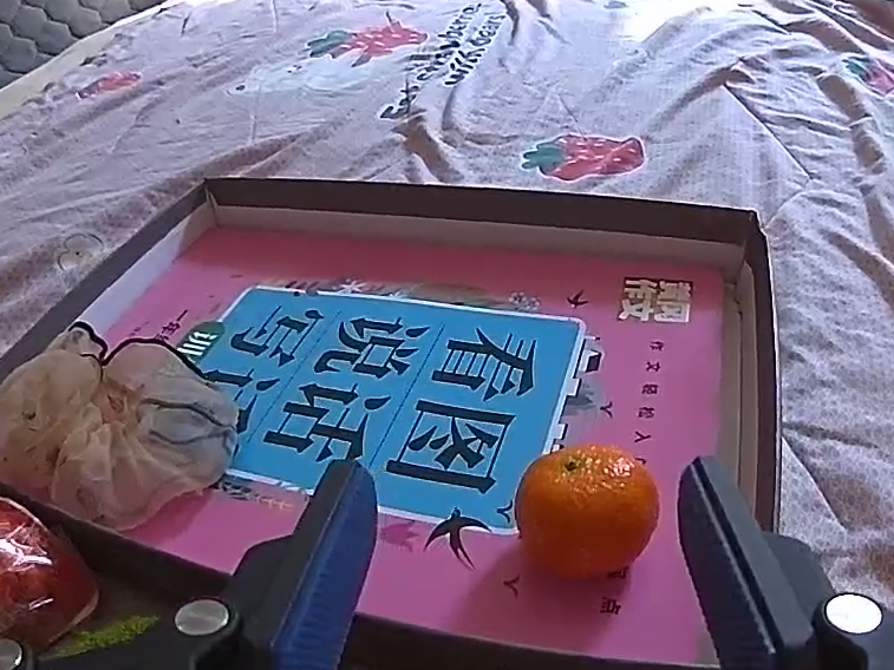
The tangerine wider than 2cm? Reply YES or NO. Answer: YES.
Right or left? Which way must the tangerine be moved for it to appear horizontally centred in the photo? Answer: left
